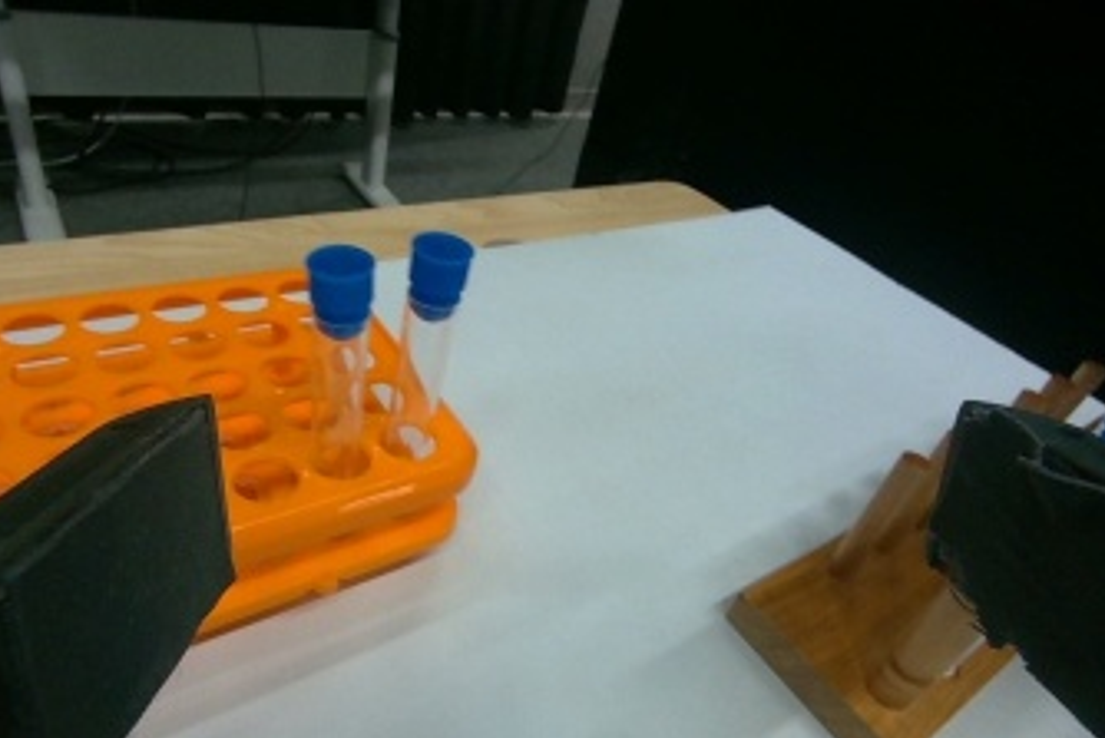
What's the actual width across the blue cap at (x=335, y=263)? Tell me briefly.
Answer:
Around 1.4 cm across.
The length of the blue cap at (x=335, y=263) is what? Tell me briefly.
Answer:
It comes to about 2.2 cm.
